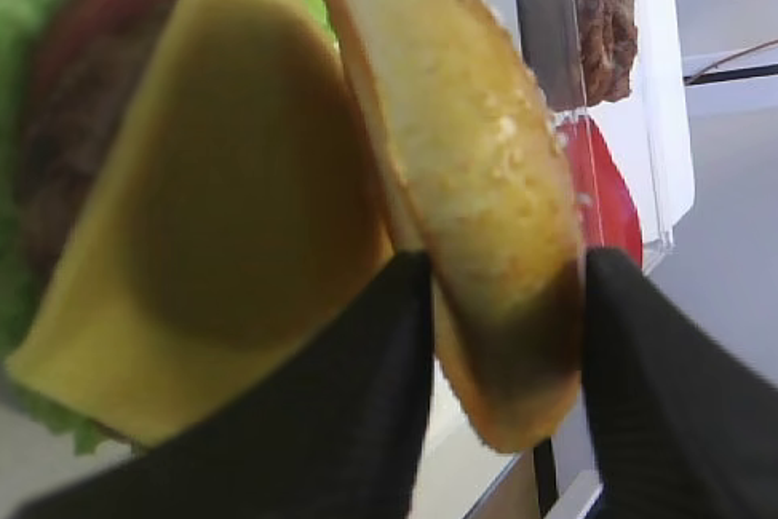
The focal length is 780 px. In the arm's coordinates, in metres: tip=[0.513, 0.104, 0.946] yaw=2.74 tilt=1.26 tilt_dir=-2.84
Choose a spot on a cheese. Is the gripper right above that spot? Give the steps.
Cheese: pixel (214, 176)
Where the gripper would land: (509, 334)
Gap right in the picture ≈ -0.015 m
Gap up in the picture ≈ 0.027 m
Picture right, in the arm's axes = (cos(yaw), sin(yaw)) = (cos(2.74), sin(2.74)) = (-0.920, 0.391)
Picture up, in the arm's axes = (-sin(yaw), cos(yaw)) = (-0.391, -0.920)
Move = gap right × picture right + gap up × picture up = -0.015 × (-0.920, 0.391) + 0.027 × (-0.391, -0.920) = (0.003, -0.031) m
Target = tip + move = (0.513, 0.104) + (0.003, -0.031) = (0.516, 0.073) m
Length of the move = √(0.003² + (-0.031)²) = 0.031 m
Lined up (within 0.02 m)? 0.031 ≥ 0.02, so no
